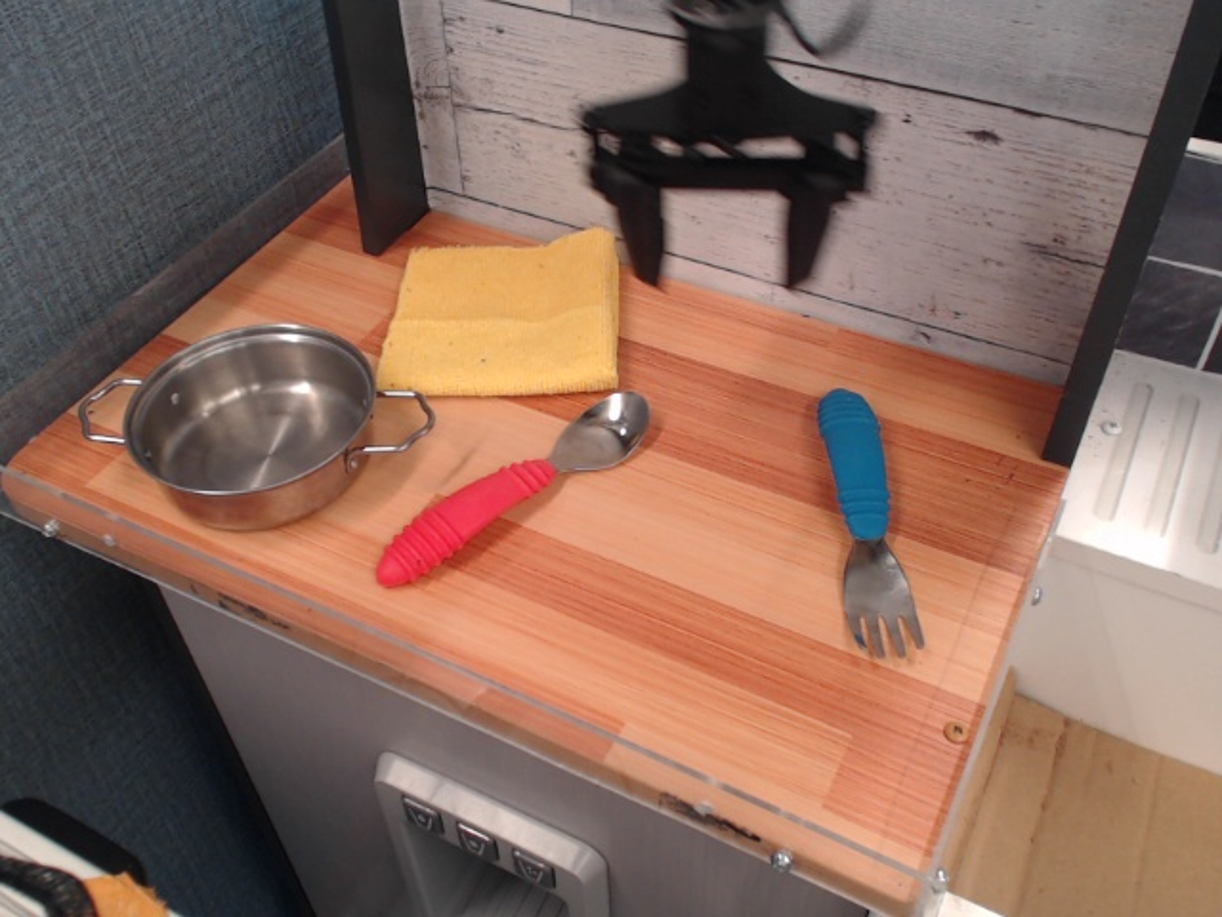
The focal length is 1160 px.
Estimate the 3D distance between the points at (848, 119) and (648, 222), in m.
0.078
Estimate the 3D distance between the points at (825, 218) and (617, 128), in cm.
8.0
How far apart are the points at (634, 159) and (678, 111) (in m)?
0.022
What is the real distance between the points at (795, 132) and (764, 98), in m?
0.017
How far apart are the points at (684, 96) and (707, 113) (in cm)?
1.0
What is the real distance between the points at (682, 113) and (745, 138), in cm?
2.3
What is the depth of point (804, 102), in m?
0.402
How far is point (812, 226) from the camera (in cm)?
41.5
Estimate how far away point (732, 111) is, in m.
0.387
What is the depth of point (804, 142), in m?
0.417
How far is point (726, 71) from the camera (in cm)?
37.6
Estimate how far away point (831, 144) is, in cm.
40.4
